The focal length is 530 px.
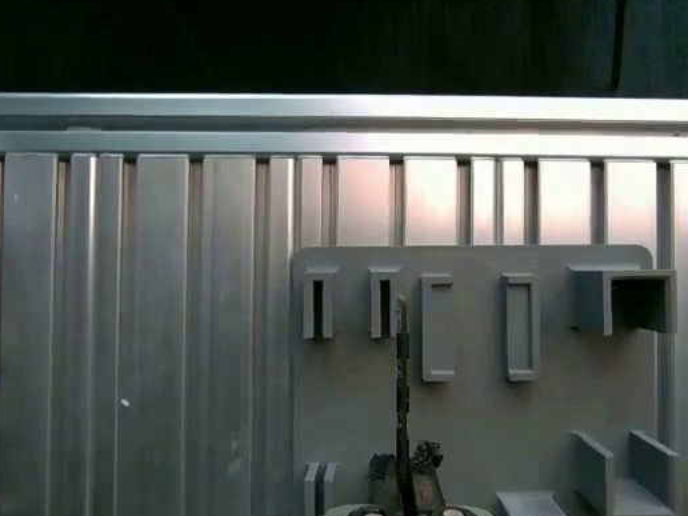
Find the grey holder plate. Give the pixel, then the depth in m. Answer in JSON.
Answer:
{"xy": [475, 423], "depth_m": 0.299}

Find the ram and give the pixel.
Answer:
(402, 370)

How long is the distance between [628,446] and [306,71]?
3.289 ft

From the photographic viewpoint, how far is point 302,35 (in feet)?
3.701

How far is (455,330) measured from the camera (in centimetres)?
29.9

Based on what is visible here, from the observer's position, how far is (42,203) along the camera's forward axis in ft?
1.043

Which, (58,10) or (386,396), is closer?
(386,396)

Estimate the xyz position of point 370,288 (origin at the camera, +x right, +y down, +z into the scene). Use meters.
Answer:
(0.015, 0.017, 0.303)

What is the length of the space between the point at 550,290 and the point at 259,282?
16.8 cm

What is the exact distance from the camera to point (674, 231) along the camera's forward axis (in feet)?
0.993

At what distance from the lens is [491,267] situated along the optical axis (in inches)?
11.80

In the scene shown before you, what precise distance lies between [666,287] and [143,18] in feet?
3.914

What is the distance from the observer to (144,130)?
1.049 feet

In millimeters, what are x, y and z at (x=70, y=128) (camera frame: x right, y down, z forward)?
(-166, -79, 325)

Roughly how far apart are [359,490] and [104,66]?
3.735 feet

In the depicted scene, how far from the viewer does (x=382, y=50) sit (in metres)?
1.119

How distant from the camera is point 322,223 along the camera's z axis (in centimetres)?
31.2

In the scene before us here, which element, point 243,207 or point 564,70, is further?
point 564,70
